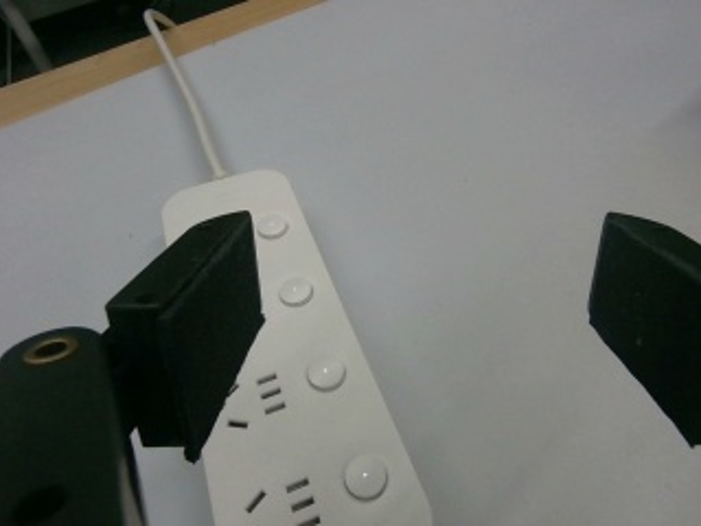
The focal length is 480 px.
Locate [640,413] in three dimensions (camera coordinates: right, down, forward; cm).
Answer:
(12.7, 6.6, 19.7)

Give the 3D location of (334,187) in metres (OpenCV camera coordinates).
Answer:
(-0.010, -0.048, 0.307)

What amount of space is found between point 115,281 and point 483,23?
0.39m

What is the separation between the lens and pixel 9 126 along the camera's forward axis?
370mm

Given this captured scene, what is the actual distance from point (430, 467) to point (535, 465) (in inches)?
1.71

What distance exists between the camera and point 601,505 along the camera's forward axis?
0.579 feet

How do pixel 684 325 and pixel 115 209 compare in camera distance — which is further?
pixel 115 209

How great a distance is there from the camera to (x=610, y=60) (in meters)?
0.39

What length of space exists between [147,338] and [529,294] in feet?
0.69

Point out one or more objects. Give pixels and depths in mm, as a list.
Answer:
- power strip [292, 362]: 191 mm

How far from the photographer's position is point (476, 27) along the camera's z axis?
1.446ft

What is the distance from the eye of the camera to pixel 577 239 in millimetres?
263

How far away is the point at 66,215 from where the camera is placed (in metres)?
0.30

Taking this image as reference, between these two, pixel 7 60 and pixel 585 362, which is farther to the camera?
pixel 7 60

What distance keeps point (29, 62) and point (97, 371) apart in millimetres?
1898

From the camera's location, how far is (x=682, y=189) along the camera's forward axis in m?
0.28

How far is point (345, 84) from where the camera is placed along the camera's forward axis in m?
0.39

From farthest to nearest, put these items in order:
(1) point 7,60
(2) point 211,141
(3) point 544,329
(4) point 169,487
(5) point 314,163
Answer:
(1) point 7,60 → (2) point 211,141 → (5) point 314,163 → (3) point 544,329 → (4) point 169,487
